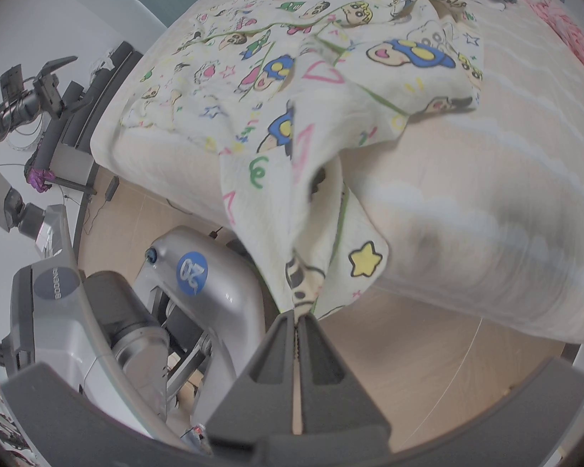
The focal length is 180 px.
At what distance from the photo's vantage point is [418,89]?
0.079m

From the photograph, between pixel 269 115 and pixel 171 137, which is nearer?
pixel 269 115

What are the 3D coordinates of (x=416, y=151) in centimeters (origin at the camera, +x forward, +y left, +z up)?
(10.4, -8.5, 5.4)

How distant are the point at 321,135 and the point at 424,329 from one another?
0.576m

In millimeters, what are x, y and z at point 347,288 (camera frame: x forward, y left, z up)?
(115, -36, -36)

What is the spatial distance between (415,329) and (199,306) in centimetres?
54.9

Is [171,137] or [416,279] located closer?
[416,279]

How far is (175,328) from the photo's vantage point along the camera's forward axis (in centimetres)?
42.4

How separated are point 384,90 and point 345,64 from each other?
0.034 meters

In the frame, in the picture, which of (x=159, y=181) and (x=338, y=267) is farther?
(x=159, y=181)

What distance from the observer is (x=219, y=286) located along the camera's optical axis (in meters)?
0.354

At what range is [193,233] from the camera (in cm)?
43.4

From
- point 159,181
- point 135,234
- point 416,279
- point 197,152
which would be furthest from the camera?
point 135,234

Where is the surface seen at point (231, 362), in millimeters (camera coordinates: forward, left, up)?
(327, 122, -265)

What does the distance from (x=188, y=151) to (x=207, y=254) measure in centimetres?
25.9

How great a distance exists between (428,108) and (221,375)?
1.682 feet

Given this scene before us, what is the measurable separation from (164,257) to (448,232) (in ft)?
1.734

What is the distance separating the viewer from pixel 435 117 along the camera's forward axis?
9.9 cm

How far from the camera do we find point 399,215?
107 mm

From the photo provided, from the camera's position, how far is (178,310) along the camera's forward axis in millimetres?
417

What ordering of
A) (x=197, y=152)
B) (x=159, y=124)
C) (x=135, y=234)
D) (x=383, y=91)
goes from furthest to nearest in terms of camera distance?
(x=135, y=234) > (x=159, y=124) > (x=197, y=152) > (x=383, y=91)

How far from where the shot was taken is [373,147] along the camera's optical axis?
0.372 feet

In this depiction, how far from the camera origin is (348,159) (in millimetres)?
119
